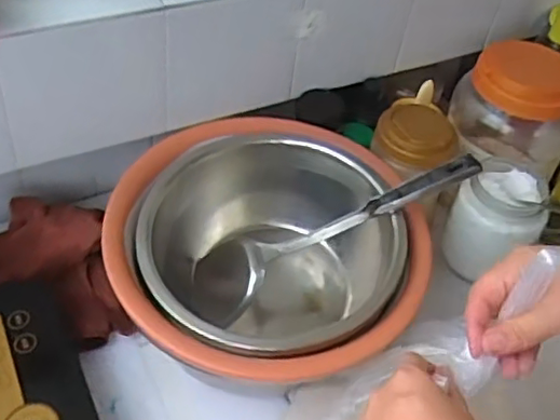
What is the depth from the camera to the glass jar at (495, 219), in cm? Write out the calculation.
Opposite edges: (481, 173), (481, 276)
True span across the line of sight ~ 11.1 cm
Span in the image = 276 - 173 = 103 px
Focal length ~ 650 px
Depth = focal length * true span / span in the image = 650 * 11.1 / 103 = 70.0 cm
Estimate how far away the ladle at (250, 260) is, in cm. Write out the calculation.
Opposite edges: (201, 318), (467, 154)
True span across the line of sight ~ 29.5 cm
Span in the image = sqrt((467 - 201)**2 + (318 - 154)**2) = 312 px
Depth = focal length * true span / span in the image = 650 * 29.5 / 312 = 61.5 cm
